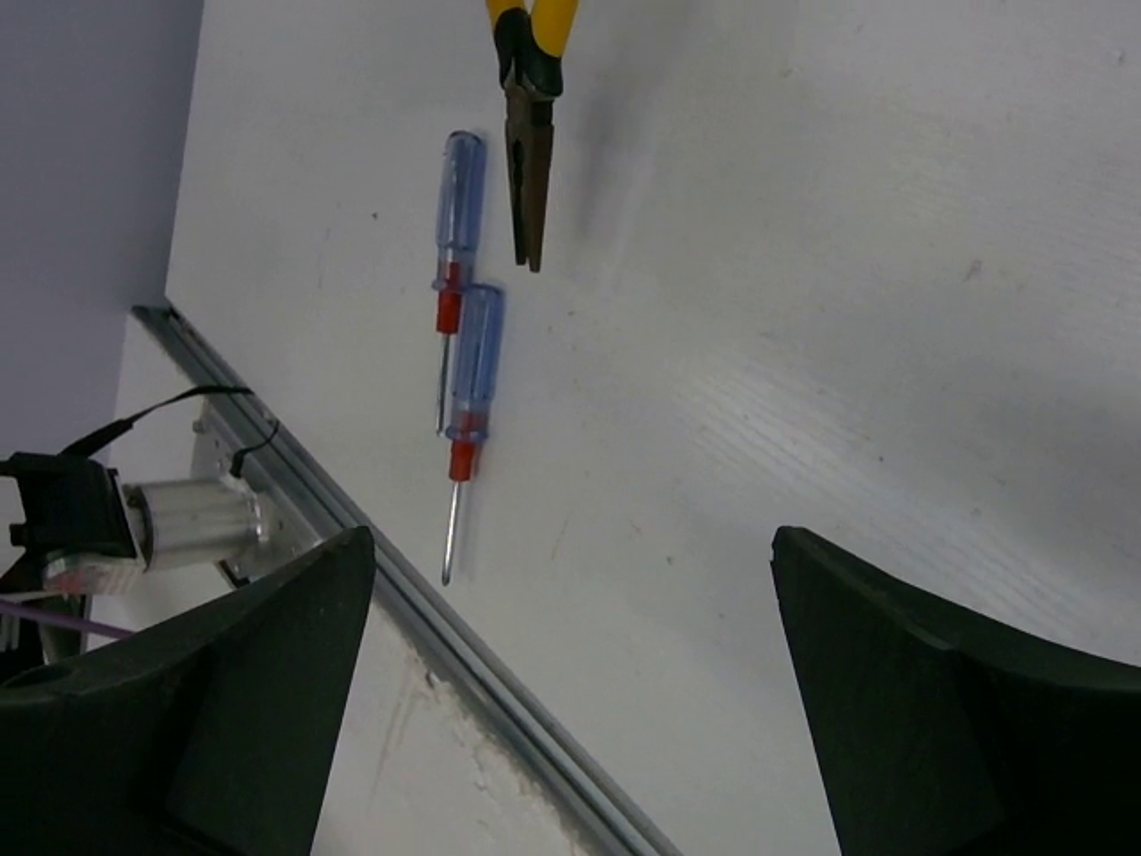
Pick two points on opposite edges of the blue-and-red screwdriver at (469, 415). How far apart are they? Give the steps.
Physical size ≈ 16.8 cm
Edges: (448, 584), (486, 285)
Size in pixels = sqrt((486 - 448)^2 + (584 - 285)^2) = 301 px
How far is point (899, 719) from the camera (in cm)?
9.1
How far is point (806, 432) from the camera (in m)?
0.256
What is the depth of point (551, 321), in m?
0.335
